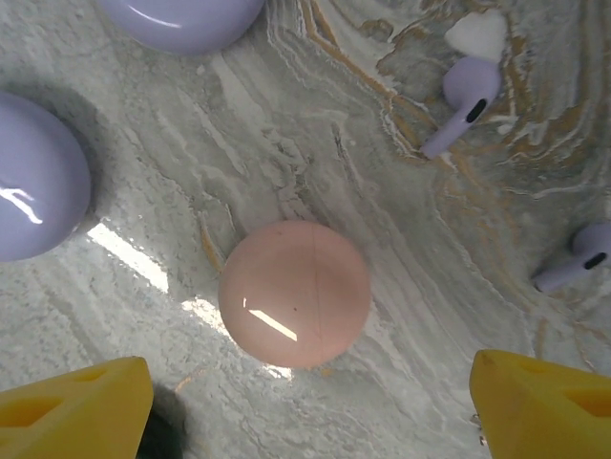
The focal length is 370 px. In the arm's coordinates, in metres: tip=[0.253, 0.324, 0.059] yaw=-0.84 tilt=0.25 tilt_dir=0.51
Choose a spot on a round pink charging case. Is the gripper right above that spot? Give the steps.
Round pink charging case: pixel (294, 294)
Going straight down, the gripper lands at: (306, 333)
Error right in the image ≈ -0.003 m
Error up in the image ≈ 0.013 m
Image right, in the arm's axes = (cos(yaw), sin(yaw)) = (cos(-0.84), sin(-0.84)) = (0.667, -0.745)
Image up, in the arm's axes = (-sin(yaw), cos(yaw)) = (0.745, 0.667)
Move = error right × image right + error up × image up = -0.003 × (0.667, -0.745) + 0.013 × (0.745, 0.667) = (0.008, 0.011) m
New position = tip + move = (0.253, 0.324) + (0.008, 0.011) = (0.261, 0.335) m
Length of the move = √(0.008² + 0.011²) = 0.014 m
Lined up (within 0.02 m)? 0.014 < 0.02, so yes
